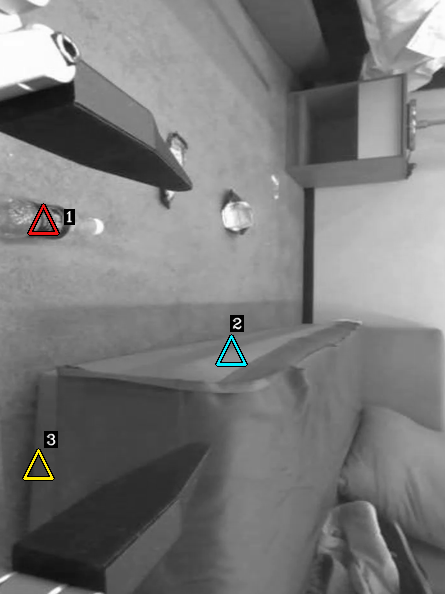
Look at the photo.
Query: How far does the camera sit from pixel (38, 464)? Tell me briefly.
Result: About 49.4 cm.
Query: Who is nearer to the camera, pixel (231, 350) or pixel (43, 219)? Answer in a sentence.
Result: That's pixel (43, 219).
